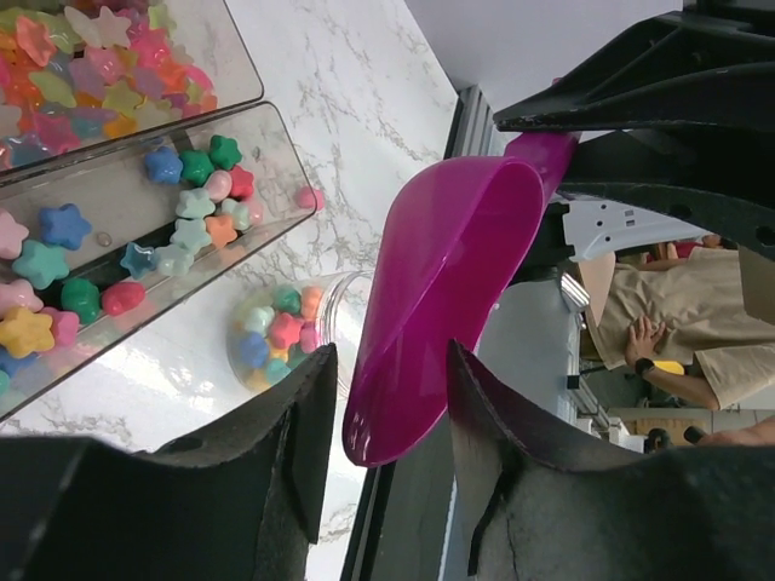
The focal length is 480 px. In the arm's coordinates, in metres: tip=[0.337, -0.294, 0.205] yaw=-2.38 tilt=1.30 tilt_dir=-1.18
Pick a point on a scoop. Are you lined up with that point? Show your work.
Scoop: at (460, 279)
Spot straight below the gripper: (116, 376)
Error right in the image: about 0.033 m
Error up in the image: about 0.028 m
Image right, in the arm's axes = (cos(yaw), sin(yaw)) = (cos(-2.38), sin(-2.38)) = (-0.724, -0.690)
Image up, in the arm's axes = (-sin(yaw), cos(yaw)) = (0.690, -0.724)
Move = error right * image right + error up * image up = 0.033 * (-0.724, -0.690) + 0.028 * (0.690, -0.724) = (-0.005, -0.043) m
New position = tip + move = (0.337, -0.294) + (-0.005, -0.043) = (0.332, -0.337) m
Length of the move = sqrt((-0.005)^2 + (-0.043)^2) = 0.043 m
Lined up (within 0.02 m)? 0.043 >= 0.02, so no
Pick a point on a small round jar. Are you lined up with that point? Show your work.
Small round jar: at (279, 332)
Spot straight below the gripper: (116, 376)
Error right in the image: about 0.090 m
Error up in the image: about 0.033 m
Image right, in the arm's axes = (cos(yaw), sin(yaw)) = (cos(-2.38), sin(-2.38)) = (-0.724, -0.690)
Image up, in the arm's axes = (-sin(yaw), cos(yaw)) = (0.690, -0.724)
Move = error right * image right + error up * image up = 0.090 * (-0.724, -0.690) + 0.033 * (0.690, -0.724) = (-0.042, -0.086) m
New position = tip + move = (0.337, -0.294) + (-0.042, -0.086) = (0.295, -0.380) m
Length of the move = sqrt((-0.042)^2 + (-0.086)^2) = 0.096 m
Lined up (within 0.02 m)? 0.096 >= 0.02, so no
